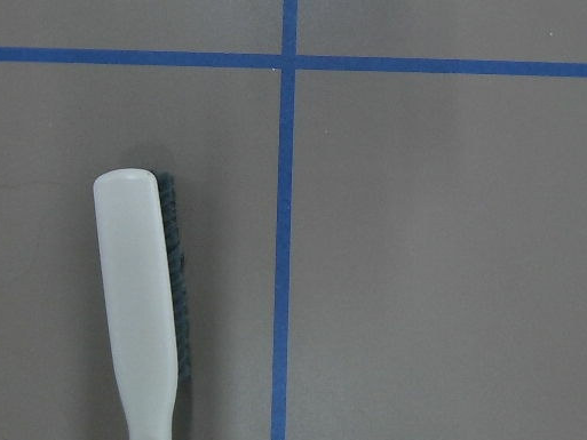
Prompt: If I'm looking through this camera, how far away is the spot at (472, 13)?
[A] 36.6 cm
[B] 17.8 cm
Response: [A]

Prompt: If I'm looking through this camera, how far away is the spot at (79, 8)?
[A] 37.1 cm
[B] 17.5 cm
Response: [A]

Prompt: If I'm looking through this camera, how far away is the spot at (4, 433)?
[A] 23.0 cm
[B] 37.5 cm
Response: [B]

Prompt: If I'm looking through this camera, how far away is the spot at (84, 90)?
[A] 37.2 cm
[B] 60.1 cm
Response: [A]

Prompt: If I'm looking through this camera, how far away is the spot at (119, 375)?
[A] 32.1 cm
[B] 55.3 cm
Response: [A]

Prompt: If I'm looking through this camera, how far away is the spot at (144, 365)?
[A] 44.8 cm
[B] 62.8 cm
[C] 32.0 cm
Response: [C]

